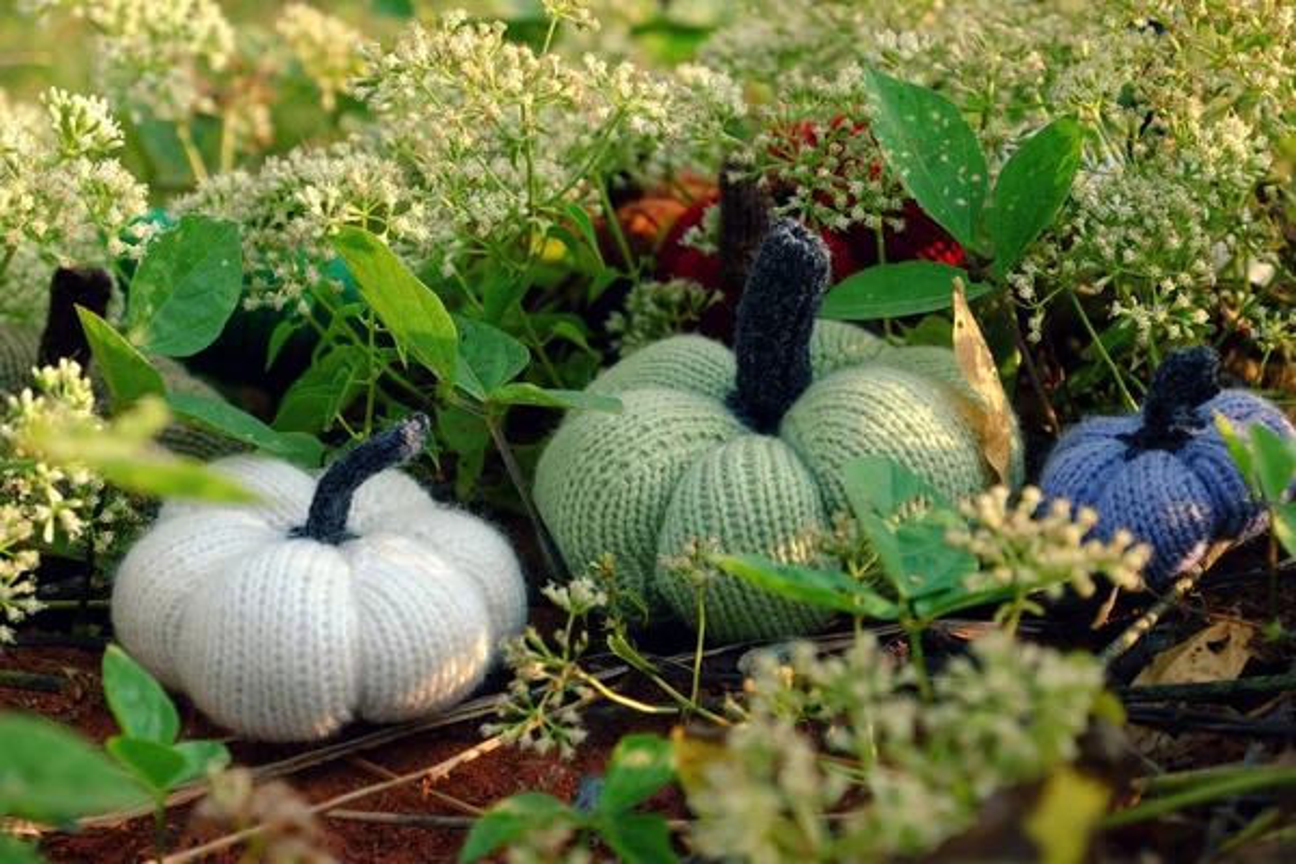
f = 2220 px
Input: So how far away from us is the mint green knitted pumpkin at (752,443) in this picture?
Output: 63.5 cm
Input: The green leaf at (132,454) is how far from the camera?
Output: 43.8 cm
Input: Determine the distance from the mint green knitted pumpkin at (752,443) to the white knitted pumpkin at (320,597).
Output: 13.3 cm
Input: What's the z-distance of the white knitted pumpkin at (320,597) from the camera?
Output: 58.4 cm
